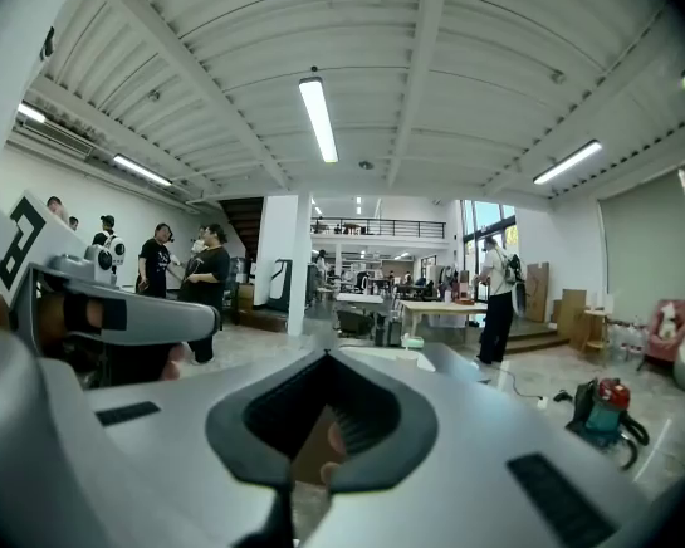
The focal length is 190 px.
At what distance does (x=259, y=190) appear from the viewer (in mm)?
2470

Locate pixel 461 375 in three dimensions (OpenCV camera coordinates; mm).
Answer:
(377, 321, 517)

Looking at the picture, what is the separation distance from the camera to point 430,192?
90.77 inches

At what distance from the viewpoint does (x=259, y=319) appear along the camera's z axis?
2591mm

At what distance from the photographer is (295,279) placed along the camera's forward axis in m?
2.534

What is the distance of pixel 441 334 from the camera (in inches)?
93.09

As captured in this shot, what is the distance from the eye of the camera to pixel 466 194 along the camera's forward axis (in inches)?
88.58

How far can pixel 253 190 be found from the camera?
8.121 feet

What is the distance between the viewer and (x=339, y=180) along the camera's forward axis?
7.893ft

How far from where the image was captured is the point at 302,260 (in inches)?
99.23
